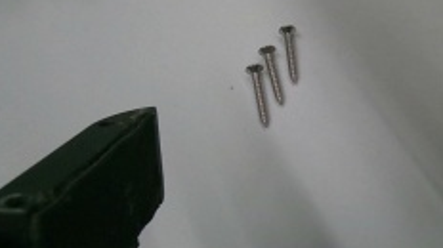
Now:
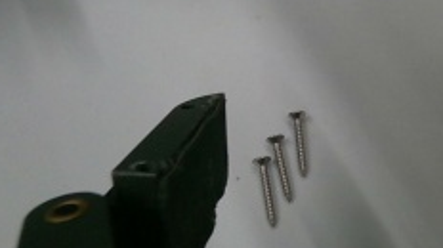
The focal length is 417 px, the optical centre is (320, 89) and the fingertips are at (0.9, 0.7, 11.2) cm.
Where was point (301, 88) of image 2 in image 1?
[291, 9]
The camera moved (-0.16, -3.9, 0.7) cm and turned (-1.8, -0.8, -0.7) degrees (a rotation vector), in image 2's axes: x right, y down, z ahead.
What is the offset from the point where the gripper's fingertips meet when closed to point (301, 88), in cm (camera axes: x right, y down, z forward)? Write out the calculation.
Match in image 1: (291, 9)
Lens distortion: small
With the camera's turn undone = (291, 9) rotated by (1.8, 0.8, 0.7) degrees = (298, -5)
Disparity in y = -5 - 88 = -93 px
Pixels from centre = -5 - 89 = -94 px
Depth = (focal length * move down - pixels from centre * move ahead) / disparity = (417 * (-3.9) - (-94) * 0.7) / (-93) = (-1626.3 - (-65.8)) / (-93) = -1560.5 / (-93) = 16.8 cm
Right of the camera = (x - centre x) * depth / focal length = (301 - 320) * 16.8 / 417 = -0.8 cm
Down from the camera = (y - centre y) * depth / focal length = (88 - 89) * 16.8 / 417 = 0.0 cm
Offset = (right, down, depth) - fingertips = (-0.8, 0.0, 16.8) - (0.9, 0.7, 11.2) = (-1.7, -0.7, 5.6) cm
Between the fingers? no
